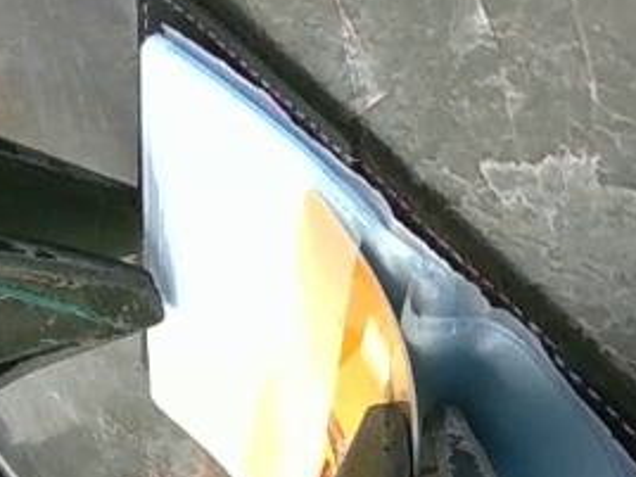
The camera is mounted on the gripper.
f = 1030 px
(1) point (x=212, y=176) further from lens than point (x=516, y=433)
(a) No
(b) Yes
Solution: (b) Yes
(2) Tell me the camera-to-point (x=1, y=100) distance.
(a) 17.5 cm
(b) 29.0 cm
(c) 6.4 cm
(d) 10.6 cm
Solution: (b) 29.0 cm
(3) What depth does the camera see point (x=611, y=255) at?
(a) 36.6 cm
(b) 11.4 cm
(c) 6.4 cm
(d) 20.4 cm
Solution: (b) 11.4 cm
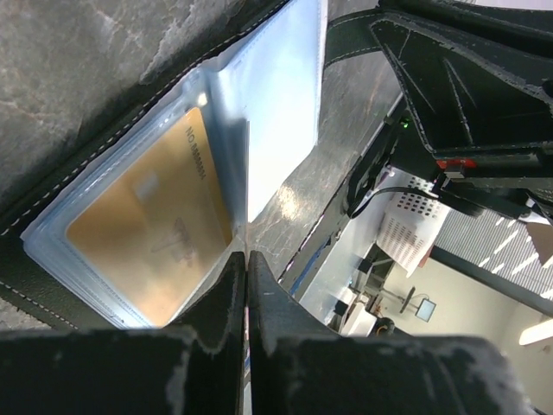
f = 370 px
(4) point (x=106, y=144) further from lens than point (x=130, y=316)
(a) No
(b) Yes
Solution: (a) No
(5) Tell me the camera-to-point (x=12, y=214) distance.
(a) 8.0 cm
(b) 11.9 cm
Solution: (a) 8.0 cm
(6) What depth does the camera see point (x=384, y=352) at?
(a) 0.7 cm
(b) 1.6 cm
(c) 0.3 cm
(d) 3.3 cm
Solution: (d) 3.3 cm
